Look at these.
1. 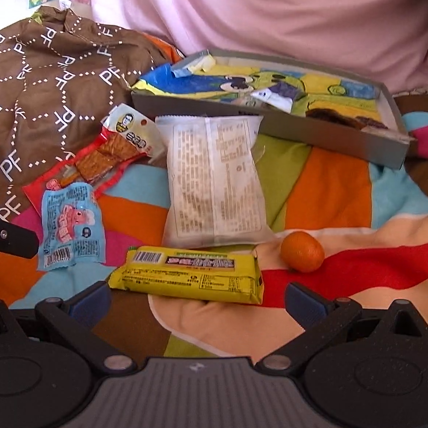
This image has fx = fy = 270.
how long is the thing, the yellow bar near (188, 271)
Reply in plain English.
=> I'd put the yellow bar near (188, 271) at 10.5 centimetres.
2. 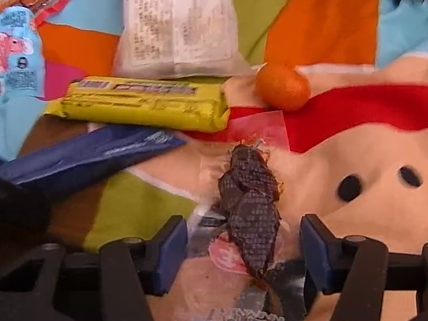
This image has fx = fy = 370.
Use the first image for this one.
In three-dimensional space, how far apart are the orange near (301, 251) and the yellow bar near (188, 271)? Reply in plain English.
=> Close to 8.9 centimetres.
